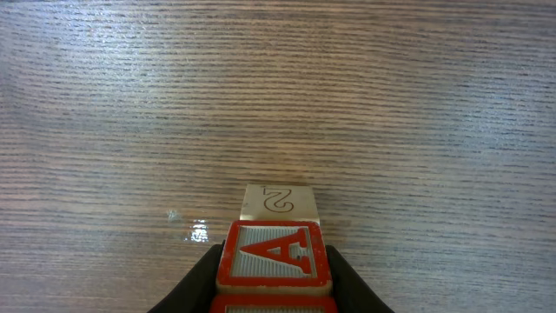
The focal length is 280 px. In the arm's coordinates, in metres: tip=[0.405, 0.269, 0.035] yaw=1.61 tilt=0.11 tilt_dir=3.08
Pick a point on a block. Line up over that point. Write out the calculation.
Block: pixel (274, 203)
Spot straight below the gripper: (274, 200)
Gap right in the picture ≈ 0.000 m
Gap up in the picture ≈ 0.009 m
Picture right, in the arm's axes = (cos(yaw), sin(yaw)) = (cos(1.61), sin(1.61)) = (-0.039, 0.999)
Picture up, in the arm's axes = (-sin(yaw), cos(yaw)) = (-0.999, -0.039)
Move = gap right × picture right + gap up × picture up = 0.000 × (-0.039, 0.999) + 0.009 × (-0.999, -0.039) = (-0.009, 0.000) m
Goal = tip + move = (0.405, 0.269) + (-0.009, 0.000) = (0.396, 0.269) m
Distance to move = √((-0.009)² + 0.000²) = 0.009 m
Lined up before the move (within 0.02 m)? 0.009 < 0.02, so yes
